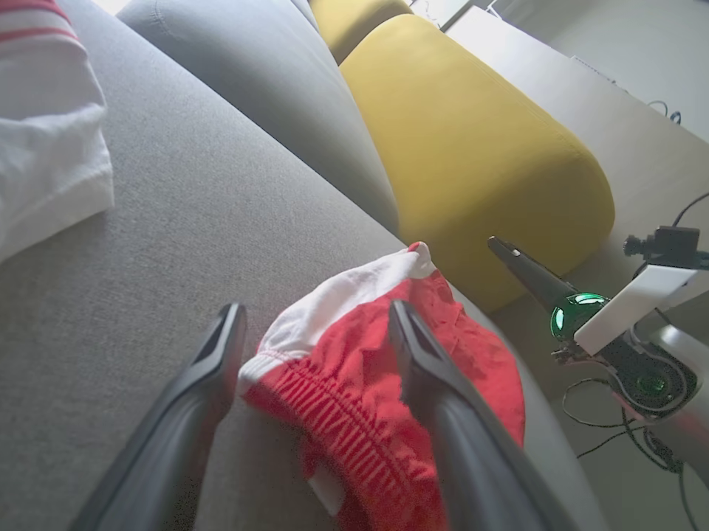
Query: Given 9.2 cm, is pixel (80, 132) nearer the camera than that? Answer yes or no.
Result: No
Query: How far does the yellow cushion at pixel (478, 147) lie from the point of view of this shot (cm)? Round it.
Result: Roughly 78 cm
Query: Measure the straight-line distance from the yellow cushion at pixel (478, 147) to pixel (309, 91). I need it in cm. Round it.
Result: Roughly 36 cm
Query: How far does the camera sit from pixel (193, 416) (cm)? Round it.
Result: Roughly 7 cm
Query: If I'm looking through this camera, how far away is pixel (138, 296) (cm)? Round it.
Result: Roughly 13 cm
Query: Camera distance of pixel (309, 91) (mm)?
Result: Roughly 640 mm
